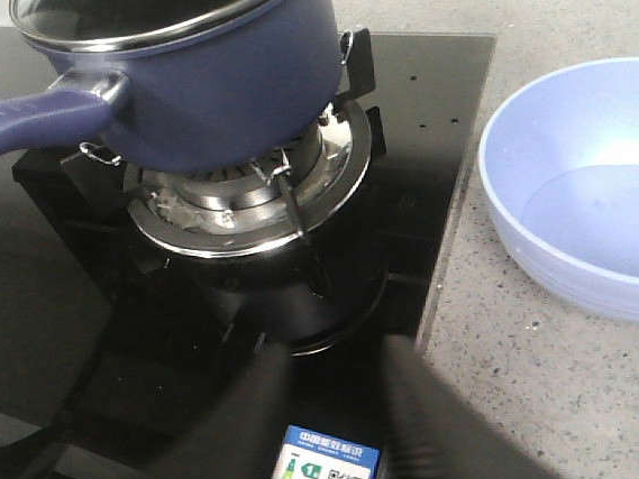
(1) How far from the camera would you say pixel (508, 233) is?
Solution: 244mm
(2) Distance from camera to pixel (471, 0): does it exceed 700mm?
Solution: No
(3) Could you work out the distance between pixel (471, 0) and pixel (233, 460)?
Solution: 516mm
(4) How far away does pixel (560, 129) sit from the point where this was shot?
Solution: 311mm
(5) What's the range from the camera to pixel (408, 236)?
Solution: 330mm
